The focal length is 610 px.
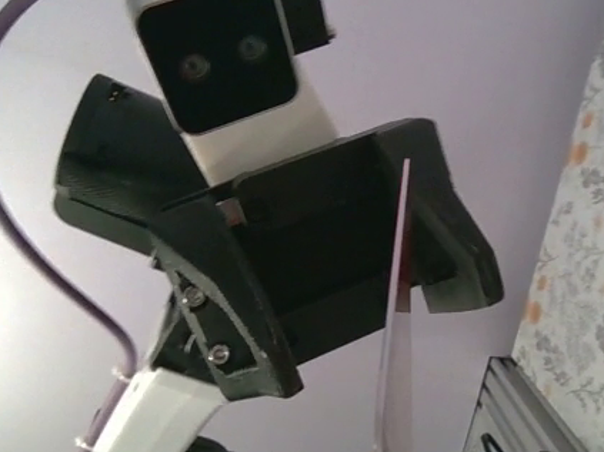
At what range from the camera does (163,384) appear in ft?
1.222

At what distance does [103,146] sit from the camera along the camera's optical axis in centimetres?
27.1

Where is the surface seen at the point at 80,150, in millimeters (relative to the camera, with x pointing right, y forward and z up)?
(-89, 270, 30)

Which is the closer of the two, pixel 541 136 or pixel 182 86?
pixel 182 86

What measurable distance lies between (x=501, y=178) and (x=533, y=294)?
15.5 cm

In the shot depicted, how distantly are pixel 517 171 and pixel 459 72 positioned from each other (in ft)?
0.489

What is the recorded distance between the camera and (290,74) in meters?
0.205

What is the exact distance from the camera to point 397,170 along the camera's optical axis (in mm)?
186

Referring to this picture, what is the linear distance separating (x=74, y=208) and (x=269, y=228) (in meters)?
0.127

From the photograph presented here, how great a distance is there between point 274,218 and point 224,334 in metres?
0.042

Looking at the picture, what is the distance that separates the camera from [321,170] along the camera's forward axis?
20.8cm

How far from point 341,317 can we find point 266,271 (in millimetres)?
31

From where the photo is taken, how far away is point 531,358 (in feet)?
2.385

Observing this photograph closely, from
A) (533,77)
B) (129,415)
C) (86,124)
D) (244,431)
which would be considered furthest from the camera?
(244,431)

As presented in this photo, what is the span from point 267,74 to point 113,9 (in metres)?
0.565

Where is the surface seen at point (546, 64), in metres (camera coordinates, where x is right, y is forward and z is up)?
(0.302, 0.737, 0.200)

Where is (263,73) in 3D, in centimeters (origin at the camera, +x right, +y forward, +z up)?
(-1.1, 20.2, 4.8)

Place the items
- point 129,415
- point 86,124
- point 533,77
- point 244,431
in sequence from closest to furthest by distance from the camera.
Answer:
1. point 86,124
2. point 129,415
3. point 533,77
4. point 244,431

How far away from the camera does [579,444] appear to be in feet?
1.934

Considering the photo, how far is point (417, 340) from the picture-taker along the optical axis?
2.748 ft

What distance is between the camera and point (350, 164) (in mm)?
210

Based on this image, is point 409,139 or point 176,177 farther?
point 176,177

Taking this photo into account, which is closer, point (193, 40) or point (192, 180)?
point (193, 40)
